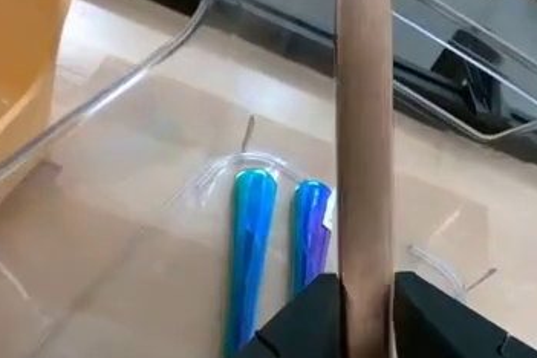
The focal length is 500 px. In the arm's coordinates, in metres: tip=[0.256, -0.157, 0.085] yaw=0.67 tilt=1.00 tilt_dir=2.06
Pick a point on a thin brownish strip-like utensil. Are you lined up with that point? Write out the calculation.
Thin brownish strip-like utensil: pixel (363, 126)
Spot straight below the gripper: (376, 302)
Error right in the image ≈ -0.010 m
Error up in the image ≈ 0.026 m
Image right, in the arm's axes = (cos(yaw), sin(yaw)) = (cos(0.67), sin(0.67)) = (0.784, 0.621)
Image up, in the arm's axes = (-sin(yaw), cos(yaw)) = (-0.621, 0.784)
Move = error right × image right + error up × image up = -0.010 × (0.784, 0.621) + 0.026 × (-0.621, 0.784) = (-0.024, 0.014) m
New position = tip + move = (0.256, -0.157) + (-0.024, 0.014) = (0.232, -0.143) m
Distance to move = √((-0.024)² + 0.014²) = 0.028 m
Lined up (within 0.02 m)? 0.028 ≥ 0.02, so no
